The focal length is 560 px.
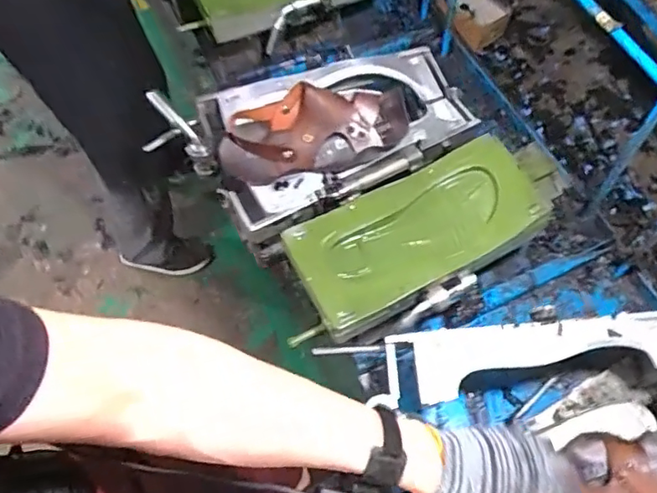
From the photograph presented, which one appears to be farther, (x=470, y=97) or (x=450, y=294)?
(x=470, y=97)

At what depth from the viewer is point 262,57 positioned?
4.102 feet

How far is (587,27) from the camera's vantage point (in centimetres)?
214.3

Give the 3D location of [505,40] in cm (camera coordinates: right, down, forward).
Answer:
(70.5, -81.8, 216.8)

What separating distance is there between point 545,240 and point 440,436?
0.595 m

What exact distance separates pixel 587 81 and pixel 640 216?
0.640 metres

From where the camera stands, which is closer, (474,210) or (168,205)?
(474,210)

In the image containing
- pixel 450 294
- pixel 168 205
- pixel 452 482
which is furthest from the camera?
pixel 168 205

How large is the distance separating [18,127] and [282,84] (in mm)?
1539

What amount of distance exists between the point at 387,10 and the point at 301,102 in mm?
559

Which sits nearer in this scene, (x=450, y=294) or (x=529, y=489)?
(x=529, y=489)

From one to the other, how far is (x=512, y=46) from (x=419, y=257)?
1668 mm

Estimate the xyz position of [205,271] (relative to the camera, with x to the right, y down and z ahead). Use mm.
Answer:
(-396, 81, 1899)

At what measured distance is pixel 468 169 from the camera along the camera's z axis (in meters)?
0.867

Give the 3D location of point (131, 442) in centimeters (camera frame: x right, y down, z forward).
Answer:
(-13.3, 13.4, 40.1)

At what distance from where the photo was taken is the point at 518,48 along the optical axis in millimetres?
2186

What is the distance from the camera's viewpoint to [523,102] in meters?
2.022

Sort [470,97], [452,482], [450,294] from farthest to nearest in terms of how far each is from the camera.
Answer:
[470,97], [450,294], [452,482]

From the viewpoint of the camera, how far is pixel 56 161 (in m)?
2.140

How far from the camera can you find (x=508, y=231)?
812 millimetres

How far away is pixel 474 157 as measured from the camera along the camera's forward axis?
0.871 meters

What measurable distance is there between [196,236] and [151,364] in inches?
58.93

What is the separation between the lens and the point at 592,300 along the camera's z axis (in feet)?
3.049
